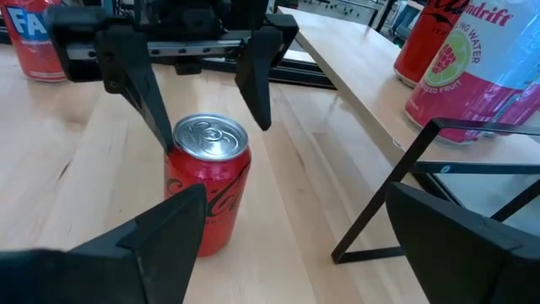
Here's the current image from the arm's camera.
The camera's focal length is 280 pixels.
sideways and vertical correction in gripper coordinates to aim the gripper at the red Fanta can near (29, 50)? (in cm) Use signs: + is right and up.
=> (-32.5, 5.4)
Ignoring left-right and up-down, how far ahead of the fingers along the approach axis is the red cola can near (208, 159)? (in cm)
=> 7.0
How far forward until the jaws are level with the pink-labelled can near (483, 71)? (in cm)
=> 10.2
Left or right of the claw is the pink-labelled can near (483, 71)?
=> right
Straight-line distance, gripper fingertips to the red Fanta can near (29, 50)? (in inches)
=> 17.1
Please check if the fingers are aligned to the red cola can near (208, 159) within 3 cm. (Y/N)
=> N
